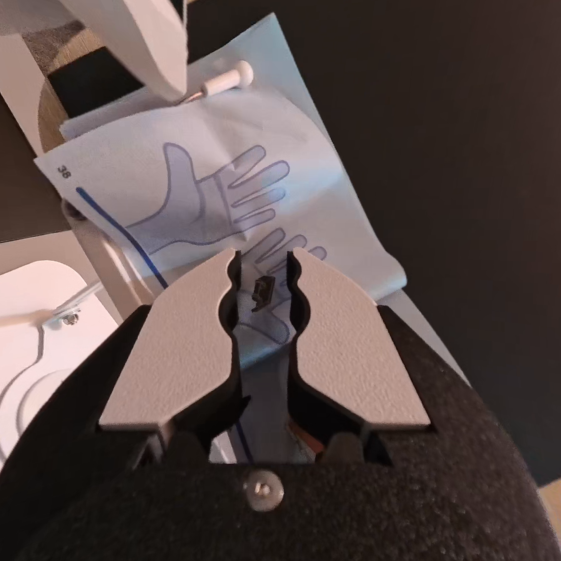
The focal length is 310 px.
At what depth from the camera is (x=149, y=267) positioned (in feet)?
0.435

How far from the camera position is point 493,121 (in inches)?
5.76

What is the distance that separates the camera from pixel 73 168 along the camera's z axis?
118 millimetres

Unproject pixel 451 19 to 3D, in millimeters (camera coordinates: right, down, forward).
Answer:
(76, -117, 140)

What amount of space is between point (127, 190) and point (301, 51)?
3.88 inches

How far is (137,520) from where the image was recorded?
0.151 feet

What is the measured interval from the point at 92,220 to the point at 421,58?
0.529ft

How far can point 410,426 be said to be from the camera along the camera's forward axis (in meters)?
0.065

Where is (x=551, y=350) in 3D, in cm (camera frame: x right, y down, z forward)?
(13.3, 3.4, 16.2)

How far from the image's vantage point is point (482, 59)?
0.143 m

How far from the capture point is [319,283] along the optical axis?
0.105 m

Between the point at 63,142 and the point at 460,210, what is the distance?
0.186 metres

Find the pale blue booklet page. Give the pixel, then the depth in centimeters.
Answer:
(215, 191), 13.4 centimeters

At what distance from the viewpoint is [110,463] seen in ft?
0.182

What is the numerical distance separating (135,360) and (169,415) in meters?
0.019
